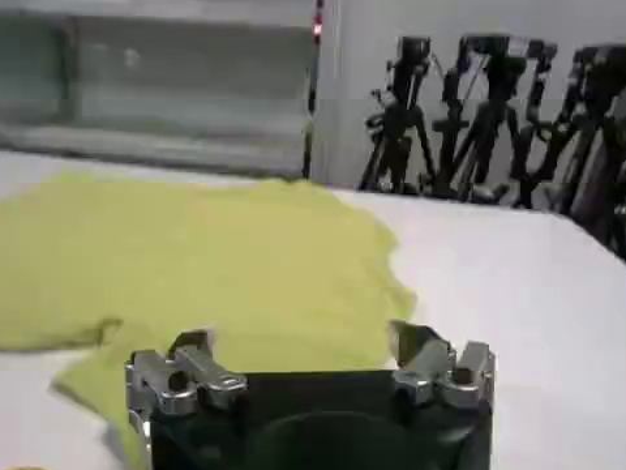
Question: Of the spot at (374, 76) and the spot at (464, 48), which has the smaller depth? Use a full sentence.
Answer: In this photo, of the spot at (374, 76) and the spot at (464, 48), the one closer to the camera is the spot at (464, 48).

Question: How far from the spot at (374, 76) is the spot at (536, 88)? [cm] Use a full sentence.
Answer: Between the spot at (536, 88) and the spot at (374, 76), the distance is 53 centimetres.

Question: Which is nearer to us in this shot, the spot at (254, 330) or the spot at (567, 67)? Use a full sentence.
Answer: Comparing how far the spot at (254, 330) and the spot at (567, 67) are from the camera, the nearer is the spot at (254, 330).

Question: What is the depth value of the spot at (547, 111)? [cm] Use a full sentence.
Answer: From where the picture was taken, the spot at (547, 111) is about 144 centimetres away.

Question: How far is the spot at (536, 88) from me, looking through this camera? [cm] Use a full sentence.
Answer: Judging by eye, the spot at (536, 88) is 130 centimetres from the camera.

Question: Is the spot at (530, 139) less than 300 centimetres away from where the picture was taken? (yes/no)
Answer: yes

